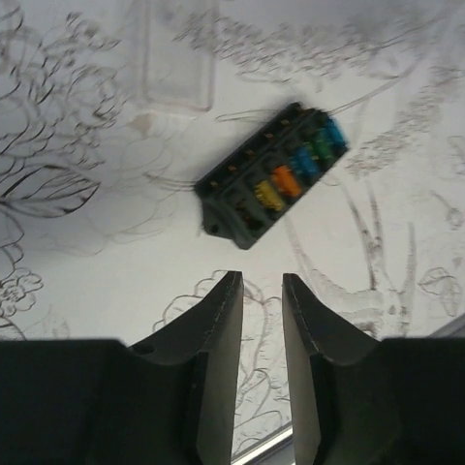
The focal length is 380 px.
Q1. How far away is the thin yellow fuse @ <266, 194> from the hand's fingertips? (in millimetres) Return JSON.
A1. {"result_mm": 78}

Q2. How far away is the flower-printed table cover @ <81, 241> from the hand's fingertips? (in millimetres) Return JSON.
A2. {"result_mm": 107}

